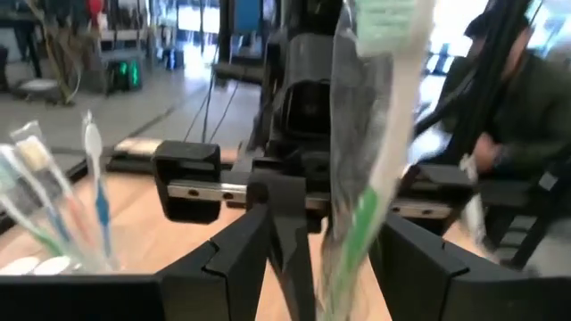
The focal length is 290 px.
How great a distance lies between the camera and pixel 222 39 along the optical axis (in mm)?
1045

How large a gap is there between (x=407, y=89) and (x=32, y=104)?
462.5 cm

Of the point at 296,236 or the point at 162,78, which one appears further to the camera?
the point at 162,78

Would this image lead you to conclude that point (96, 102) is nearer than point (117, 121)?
No

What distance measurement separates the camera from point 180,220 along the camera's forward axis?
7.20 inches

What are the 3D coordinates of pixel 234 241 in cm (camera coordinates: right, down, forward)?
(-1.4, 2.0, 7.4)

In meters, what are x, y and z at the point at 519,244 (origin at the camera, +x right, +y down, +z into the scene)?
(0.503, 0.177, 0.620)

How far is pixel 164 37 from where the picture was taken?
4624 mm

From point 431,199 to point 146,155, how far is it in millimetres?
595

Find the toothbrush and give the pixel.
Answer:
(389, 153)

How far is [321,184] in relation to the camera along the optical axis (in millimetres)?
169

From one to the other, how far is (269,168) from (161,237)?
0.323 meters

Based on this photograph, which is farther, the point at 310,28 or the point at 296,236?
the point at 310,28

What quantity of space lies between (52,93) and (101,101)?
0.512 metres

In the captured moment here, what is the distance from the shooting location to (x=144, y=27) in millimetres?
4428

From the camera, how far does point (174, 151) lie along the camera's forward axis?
15.7 centimetres

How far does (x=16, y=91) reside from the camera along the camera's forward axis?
11.298ft

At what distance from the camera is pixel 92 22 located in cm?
381.8
